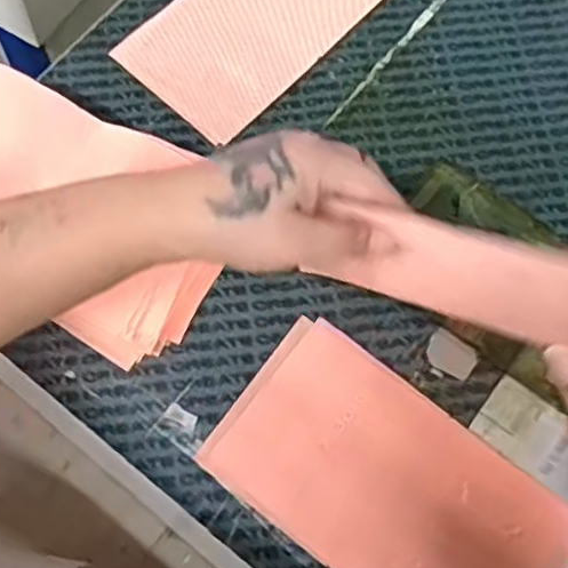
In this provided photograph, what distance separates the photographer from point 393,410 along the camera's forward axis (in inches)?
17.53

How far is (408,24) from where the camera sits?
553mm

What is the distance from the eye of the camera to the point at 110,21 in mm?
538

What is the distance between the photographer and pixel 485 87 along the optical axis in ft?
1.748

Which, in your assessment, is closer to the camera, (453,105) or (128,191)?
(128,191)

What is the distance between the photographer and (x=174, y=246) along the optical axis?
340 mm

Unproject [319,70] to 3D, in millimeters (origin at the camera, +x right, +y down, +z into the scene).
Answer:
(24, -152, 532)

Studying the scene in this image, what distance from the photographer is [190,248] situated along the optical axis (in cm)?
34.2

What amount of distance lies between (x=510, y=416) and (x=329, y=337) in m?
0.114

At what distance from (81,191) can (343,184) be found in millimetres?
122

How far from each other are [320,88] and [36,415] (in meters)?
0.289

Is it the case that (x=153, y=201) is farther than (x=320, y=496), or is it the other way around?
(x=320, y=496)

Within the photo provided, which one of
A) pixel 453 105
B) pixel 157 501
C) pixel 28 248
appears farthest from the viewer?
pixel 453 105

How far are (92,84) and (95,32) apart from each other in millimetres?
43

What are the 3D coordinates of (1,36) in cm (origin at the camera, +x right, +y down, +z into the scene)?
(-45.2, -39.7, 116.7)

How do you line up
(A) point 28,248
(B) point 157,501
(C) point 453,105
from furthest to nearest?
(C) point 453,105 → (B) point 157,501 → (A) point 28,248

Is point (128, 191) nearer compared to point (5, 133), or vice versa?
point (128, 191)

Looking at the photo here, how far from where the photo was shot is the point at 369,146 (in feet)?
1.668

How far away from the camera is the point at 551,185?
50.8 cm

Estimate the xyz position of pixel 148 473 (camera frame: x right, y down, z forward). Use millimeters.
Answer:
(-79, 109, 429)

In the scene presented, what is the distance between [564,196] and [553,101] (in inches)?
2.89

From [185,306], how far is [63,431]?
4.04 inches

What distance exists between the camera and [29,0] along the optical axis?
0.992 metres
